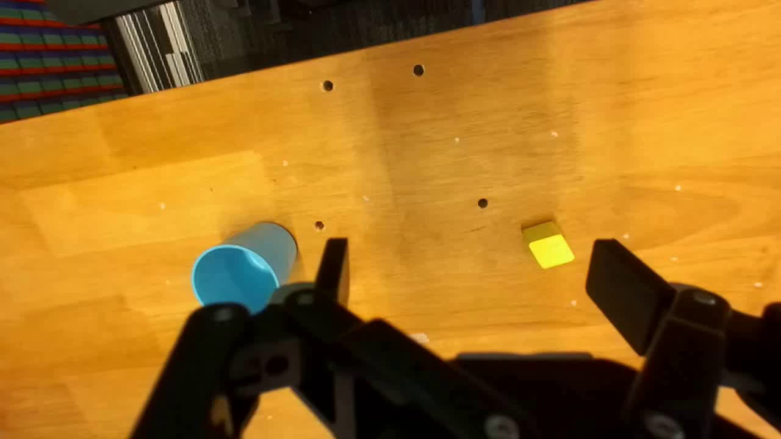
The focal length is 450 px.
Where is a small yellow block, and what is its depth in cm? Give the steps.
Pixel: (549, 247)
Edges: (536, 225), (558, 264)
Apparent span = √((558 − 536)² + (264 − 225)²) = 45 px
Actual span ≈ 3.9 cm
Distance = focal length × actual span / apparent span = 450 × 3.9 / 45 = 39.0 cm
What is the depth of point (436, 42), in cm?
37.6
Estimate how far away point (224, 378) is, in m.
0.087
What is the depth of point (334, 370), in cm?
9.6
